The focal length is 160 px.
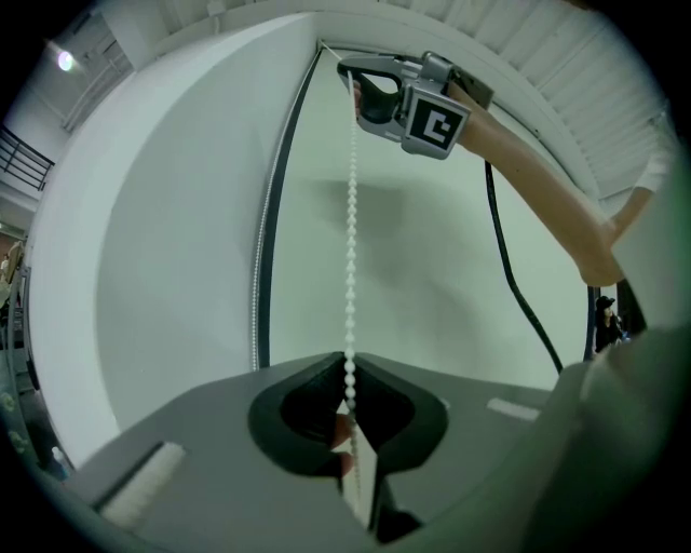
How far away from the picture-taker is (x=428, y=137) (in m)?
0.126

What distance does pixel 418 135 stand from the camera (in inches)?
5.09

